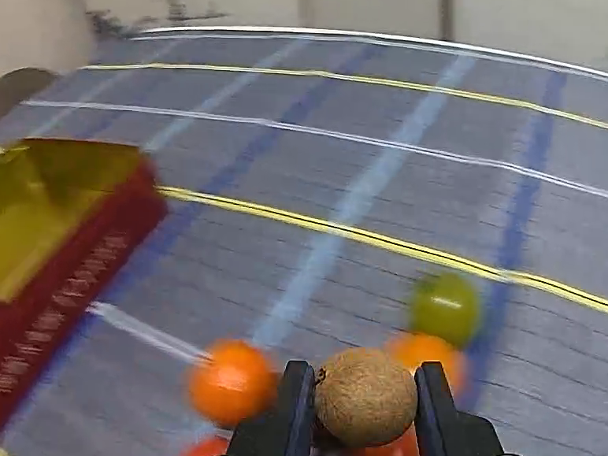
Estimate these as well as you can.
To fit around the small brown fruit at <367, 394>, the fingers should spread 23 mm.
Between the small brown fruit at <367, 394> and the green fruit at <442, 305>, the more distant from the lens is the green fruit.
